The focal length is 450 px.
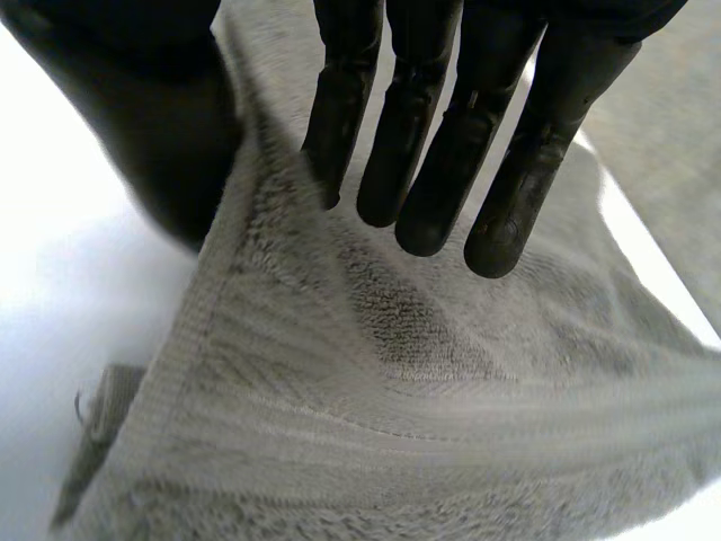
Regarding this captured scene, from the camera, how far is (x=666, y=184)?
1.763 ft

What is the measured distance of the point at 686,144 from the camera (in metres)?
0.53

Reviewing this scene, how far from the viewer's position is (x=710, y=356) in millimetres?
442

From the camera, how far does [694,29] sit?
0.53m

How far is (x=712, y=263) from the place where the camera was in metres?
0.50

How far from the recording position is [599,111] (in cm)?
60.5

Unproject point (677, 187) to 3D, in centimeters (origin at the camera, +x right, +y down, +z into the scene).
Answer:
(38.6, -9.5, 52.9)

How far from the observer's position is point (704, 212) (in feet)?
1.66

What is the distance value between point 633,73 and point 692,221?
0.21 metres

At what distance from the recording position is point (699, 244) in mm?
508

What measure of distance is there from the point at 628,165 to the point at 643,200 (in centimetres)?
5.2

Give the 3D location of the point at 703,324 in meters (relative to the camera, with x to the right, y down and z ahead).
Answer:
(0.381, 0.063, 0.482)

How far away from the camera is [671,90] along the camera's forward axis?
54.1 cm

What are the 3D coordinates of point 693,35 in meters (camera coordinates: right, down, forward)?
(0.404, -0.278, 0.528)

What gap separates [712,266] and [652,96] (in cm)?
22.6
